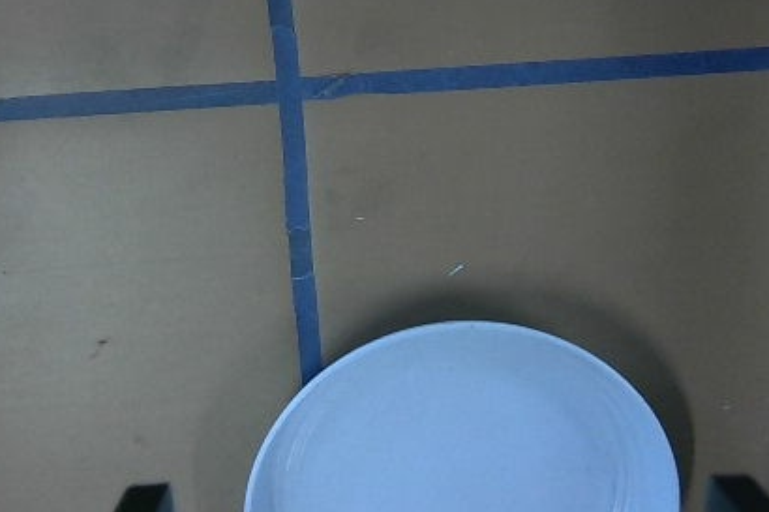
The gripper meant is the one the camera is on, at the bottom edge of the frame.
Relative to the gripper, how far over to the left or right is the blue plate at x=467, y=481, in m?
0.034m right.

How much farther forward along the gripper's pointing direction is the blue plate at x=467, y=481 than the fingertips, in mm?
246mm.

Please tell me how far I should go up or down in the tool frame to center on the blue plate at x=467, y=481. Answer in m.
0.111m down.

